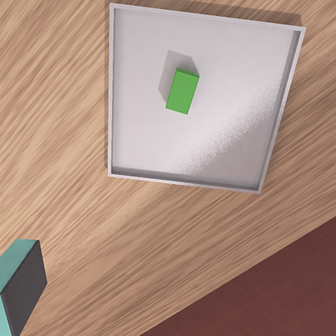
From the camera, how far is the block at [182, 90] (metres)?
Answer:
~0.355 metres
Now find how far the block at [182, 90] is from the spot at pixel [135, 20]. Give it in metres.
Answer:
~0.095 metres
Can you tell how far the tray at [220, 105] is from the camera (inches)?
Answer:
~15.0 inches
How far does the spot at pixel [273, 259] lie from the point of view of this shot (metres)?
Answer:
~0.808 metres
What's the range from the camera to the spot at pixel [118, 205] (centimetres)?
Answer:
~46.2 centimetres
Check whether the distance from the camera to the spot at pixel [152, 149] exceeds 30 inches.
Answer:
Nope
